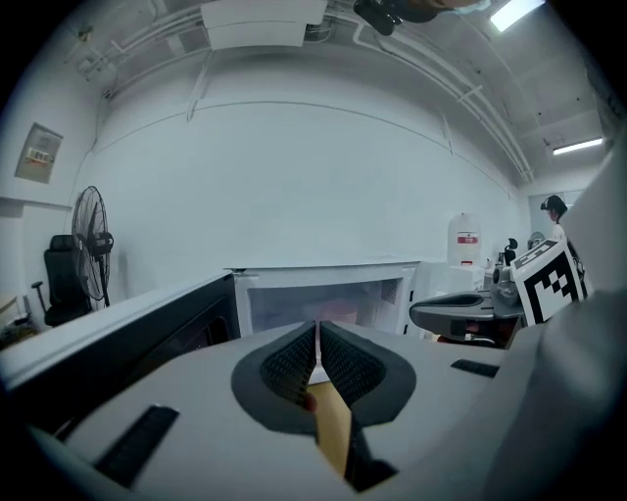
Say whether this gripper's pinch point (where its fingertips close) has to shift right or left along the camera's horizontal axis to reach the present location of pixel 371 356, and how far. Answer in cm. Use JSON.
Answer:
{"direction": "right", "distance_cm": 2.0}

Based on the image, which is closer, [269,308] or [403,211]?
[269,308]

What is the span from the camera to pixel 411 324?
0.860 feet

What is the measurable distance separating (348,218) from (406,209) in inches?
19.82

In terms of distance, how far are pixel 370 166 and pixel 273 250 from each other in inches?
34.81

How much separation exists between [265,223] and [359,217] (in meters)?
0.590

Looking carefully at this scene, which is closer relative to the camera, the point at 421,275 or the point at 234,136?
the point at 421,275

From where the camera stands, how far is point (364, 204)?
0.946 meters

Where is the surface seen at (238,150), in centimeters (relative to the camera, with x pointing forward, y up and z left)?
(77.9, 64.0, 48.7)

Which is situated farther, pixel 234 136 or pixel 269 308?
pixel 234 136

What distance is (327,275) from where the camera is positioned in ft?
0.694

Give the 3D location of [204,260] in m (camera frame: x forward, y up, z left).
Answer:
(0.779, -0.066, 0.673)

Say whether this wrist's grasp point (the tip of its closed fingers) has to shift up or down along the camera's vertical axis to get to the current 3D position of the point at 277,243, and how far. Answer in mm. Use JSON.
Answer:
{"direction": "up", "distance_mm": 94}

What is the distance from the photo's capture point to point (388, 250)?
3.260 feet

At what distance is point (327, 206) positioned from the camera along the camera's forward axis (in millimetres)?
901

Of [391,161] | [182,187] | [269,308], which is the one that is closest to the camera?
[269,308]

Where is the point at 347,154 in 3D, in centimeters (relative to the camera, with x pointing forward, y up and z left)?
(91.0, 66.7, -22.5)

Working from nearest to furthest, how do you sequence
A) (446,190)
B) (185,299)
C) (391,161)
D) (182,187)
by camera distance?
(185,299) → (182,187) → (391,161) → (446,190)

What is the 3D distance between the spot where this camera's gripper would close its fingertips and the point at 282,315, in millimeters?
382

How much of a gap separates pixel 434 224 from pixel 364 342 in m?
1.459

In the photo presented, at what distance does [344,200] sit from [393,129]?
0.869 m

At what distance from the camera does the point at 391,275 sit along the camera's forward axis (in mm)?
243

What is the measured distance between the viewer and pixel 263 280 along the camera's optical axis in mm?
193

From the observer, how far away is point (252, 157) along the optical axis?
79.9cm

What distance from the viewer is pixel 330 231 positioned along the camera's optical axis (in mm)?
912

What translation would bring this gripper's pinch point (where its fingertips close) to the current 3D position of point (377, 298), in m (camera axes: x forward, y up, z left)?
(0.217, -0.063, -0.141)
